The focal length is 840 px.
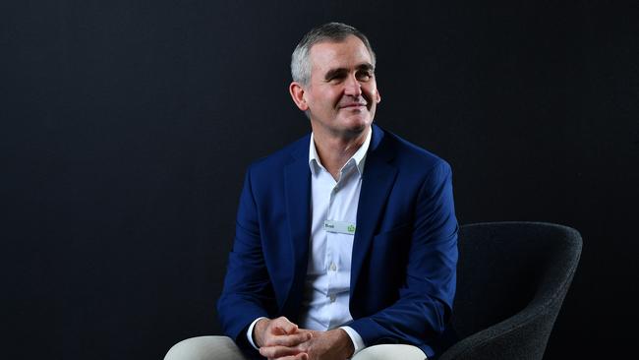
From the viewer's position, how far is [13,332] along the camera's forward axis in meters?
3.44

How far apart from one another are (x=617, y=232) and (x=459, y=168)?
2.25 feet

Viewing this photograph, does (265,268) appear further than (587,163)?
No

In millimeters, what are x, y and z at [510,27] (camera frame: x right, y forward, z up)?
(752, 3293, 601)

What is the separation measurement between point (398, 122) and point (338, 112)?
946 millimetres

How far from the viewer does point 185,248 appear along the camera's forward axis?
135 inches

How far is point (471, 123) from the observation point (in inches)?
132

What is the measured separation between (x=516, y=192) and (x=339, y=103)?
121 centimetres

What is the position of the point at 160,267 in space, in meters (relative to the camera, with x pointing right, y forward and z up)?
(-0.65, 3.43, -0.36)

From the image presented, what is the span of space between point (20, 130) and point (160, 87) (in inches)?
23.2

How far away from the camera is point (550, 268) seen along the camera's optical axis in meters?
2.39

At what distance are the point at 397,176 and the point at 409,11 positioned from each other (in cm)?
111

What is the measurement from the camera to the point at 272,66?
3.36 meters

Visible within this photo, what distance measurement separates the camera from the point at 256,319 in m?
2.39

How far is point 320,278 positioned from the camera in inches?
98.3

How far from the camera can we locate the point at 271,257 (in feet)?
8.27

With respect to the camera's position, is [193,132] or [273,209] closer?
[273,209]

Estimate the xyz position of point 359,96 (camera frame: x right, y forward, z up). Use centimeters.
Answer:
(12, 242, 24)

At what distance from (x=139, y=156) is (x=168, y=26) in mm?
536

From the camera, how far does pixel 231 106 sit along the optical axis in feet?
11.1

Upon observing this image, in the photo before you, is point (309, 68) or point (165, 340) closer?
point (309, 68)
